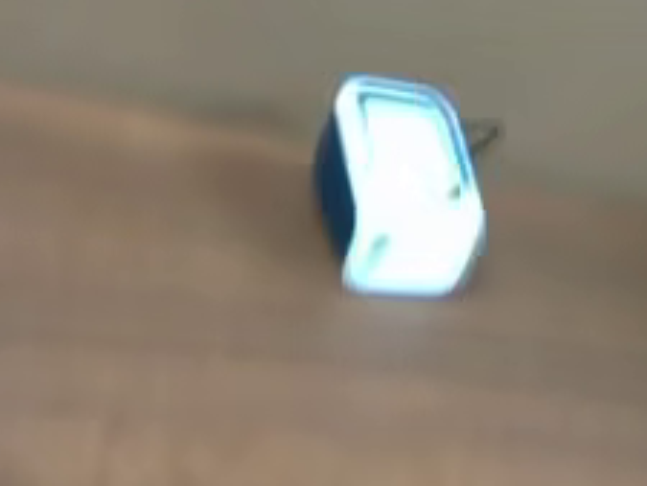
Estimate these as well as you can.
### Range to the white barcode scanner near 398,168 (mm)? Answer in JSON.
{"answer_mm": 589}

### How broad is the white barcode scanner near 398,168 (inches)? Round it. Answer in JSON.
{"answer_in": 4}

